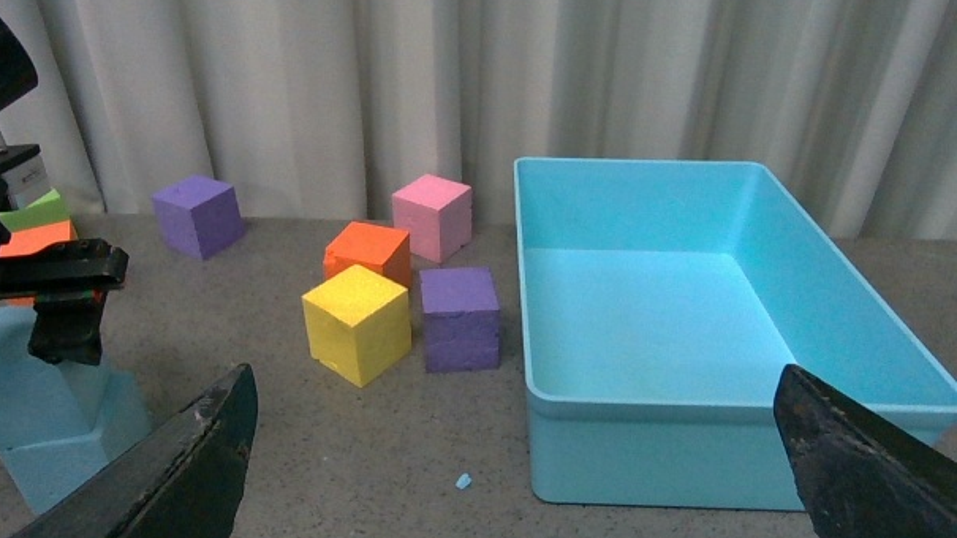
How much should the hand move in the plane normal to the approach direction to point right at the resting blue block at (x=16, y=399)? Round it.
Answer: left by 24cm, down by 17cm
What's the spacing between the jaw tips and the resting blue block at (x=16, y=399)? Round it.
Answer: around 35cm
